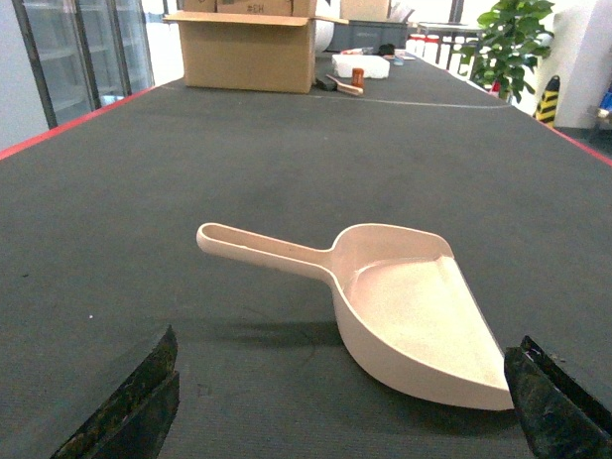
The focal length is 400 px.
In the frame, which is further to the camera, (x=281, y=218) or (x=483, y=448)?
(x=281, y=218)

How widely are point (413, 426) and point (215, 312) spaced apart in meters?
0.218

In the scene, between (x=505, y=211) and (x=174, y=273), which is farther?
(x=505, y=211)

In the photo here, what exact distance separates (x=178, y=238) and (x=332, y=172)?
1.161 feet

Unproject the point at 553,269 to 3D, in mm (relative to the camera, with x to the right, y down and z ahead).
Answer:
(325, 52, 510)

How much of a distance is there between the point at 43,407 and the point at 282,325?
205mm

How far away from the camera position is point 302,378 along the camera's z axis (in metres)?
0.343

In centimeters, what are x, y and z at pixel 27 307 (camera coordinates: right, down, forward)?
(-28.3, 8.0, 41.2)

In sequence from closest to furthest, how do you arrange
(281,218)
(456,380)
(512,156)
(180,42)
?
(456,380), (281,218), (512,156), (180,42)

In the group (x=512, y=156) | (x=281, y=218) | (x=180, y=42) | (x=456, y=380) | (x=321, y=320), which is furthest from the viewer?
(x=180, y=42)

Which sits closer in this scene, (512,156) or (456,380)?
(456,380)

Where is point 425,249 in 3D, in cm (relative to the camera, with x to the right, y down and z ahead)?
(14.7, 2.5, 48.8)

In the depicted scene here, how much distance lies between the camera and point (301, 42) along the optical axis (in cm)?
134.0

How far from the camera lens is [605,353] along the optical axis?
0.377 meters

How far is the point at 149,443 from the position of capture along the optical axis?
0.273ft

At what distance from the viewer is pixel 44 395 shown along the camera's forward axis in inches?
12.72

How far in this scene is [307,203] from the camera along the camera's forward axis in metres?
0.663

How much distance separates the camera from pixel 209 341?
380 mm

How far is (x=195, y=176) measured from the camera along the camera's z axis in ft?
2.459

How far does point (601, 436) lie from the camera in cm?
7.0

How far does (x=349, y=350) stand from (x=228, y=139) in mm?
716

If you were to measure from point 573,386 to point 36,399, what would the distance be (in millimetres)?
376

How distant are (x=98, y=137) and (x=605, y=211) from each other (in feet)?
3.473
